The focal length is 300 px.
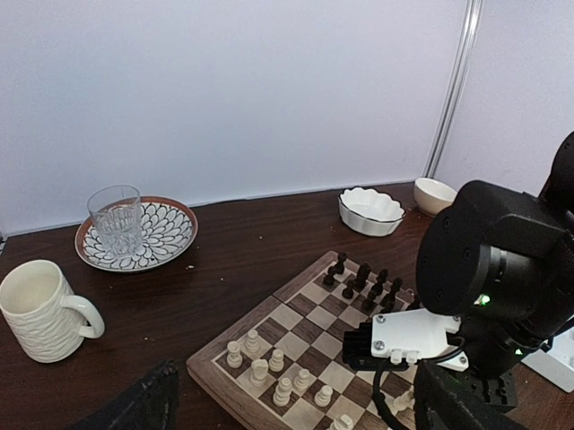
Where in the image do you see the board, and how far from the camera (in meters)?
(318, 315), 0.364 meters

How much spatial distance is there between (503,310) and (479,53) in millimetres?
901

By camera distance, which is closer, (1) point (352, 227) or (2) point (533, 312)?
(2) point (533, 312)

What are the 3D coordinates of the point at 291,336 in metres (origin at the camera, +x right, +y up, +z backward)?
(-0.004, -0.129, -0.332)

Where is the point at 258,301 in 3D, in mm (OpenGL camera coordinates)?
(-51, -106, -404)

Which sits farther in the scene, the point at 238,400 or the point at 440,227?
the point at 238,400

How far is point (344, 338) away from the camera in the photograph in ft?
0.70

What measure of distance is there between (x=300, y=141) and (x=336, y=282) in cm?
35.9

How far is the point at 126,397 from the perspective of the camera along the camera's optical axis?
6.5 cm

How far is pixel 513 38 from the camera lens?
572 millimetres

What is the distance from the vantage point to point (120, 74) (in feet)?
1.36

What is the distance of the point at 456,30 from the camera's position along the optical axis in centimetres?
67.7

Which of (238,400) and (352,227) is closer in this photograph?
(238,400)

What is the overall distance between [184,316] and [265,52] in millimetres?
481

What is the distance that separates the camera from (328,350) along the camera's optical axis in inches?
12.60

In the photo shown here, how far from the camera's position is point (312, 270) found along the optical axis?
0.43 m

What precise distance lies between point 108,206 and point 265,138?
1.120 ft

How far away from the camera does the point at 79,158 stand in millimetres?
446
